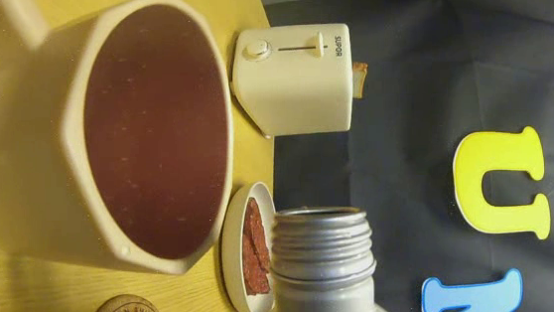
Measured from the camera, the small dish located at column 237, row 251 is 33.5 centimetres away.
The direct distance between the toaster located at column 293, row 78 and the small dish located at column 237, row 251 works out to 26.0 centimetres.
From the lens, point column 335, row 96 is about 44.1 centimetres away.
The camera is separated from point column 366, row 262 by 8.1 centimetres.
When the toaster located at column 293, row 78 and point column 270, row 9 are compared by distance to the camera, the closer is the toaster located at column 293, row 78.
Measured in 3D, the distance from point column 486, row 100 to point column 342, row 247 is 92.7 centimetres.
